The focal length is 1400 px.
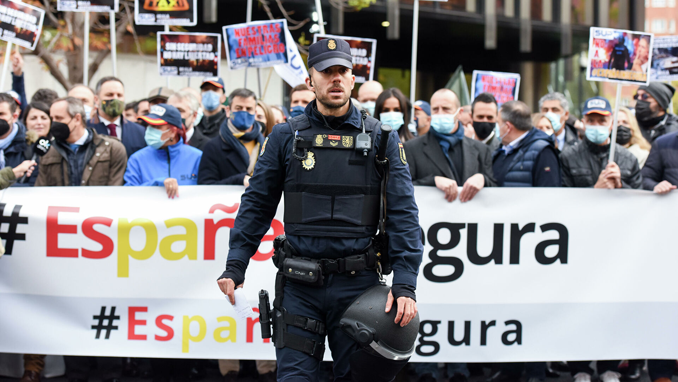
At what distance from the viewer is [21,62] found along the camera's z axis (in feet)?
47.8

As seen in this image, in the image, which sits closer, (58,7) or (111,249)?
(111,249)

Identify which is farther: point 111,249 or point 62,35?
point 62,35

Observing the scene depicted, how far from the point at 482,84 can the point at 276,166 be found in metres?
11.7

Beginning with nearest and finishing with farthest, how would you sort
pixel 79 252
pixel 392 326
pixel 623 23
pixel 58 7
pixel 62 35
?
pixel 392 326
pixel 79 252
pixel 58 7
pixel 62 35
pixel 623 23

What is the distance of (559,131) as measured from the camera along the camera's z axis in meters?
15.3

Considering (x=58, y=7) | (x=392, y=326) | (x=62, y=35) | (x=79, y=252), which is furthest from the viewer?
(x=62, y=35)

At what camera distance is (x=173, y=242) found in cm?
1027

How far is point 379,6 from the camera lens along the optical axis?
3472 centimetres

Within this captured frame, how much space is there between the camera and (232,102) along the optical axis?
1149cm

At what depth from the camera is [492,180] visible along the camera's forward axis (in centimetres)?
1108

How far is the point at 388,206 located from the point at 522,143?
4.64 metres

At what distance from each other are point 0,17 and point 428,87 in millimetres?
34400

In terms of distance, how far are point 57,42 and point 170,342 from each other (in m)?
15.5

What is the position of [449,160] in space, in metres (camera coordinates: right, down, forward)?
(0.85, -0.24, 10.77)

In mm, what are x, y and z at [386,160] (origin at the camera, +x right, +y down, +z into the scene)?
(228, -147, 6719)

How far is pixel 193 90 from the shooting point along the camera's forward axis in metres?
15.6

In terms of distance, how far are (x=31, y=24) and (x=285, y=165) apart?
7735 millimetres

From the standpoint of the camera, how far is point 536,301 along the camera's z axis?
401 inches

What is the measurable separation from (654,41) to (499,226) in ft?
18.3

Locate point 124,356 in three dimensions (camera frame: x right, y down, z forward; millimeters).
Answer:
(-1542, 1184, 10047)

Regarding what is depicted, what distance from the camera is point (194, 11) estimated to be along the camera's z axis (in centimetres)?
1573

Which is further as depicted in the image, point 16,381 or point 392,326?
point 16,381
